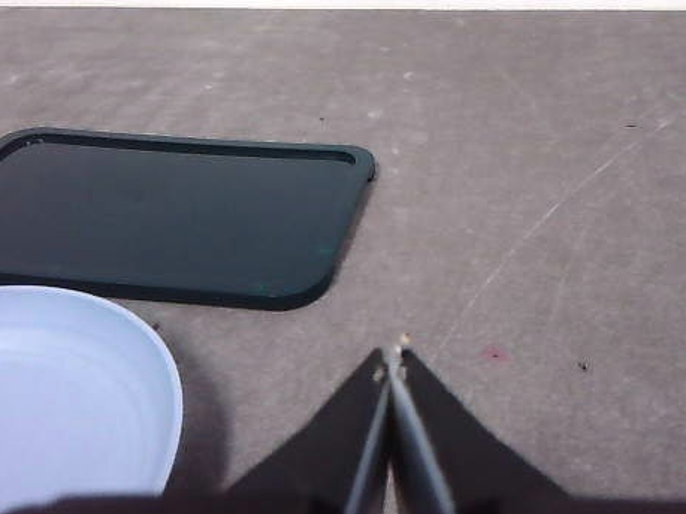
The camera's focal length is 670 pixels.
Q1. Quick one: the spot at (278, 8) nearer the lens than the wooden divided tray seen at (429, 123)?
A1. There isn't a wooden divided tray in this view.

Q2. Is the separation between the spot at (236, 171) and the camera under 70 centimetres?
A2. yes

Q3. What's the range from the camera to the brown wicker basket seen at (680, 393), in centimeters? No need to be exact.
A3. I don't see any brown wicker basket in this image.

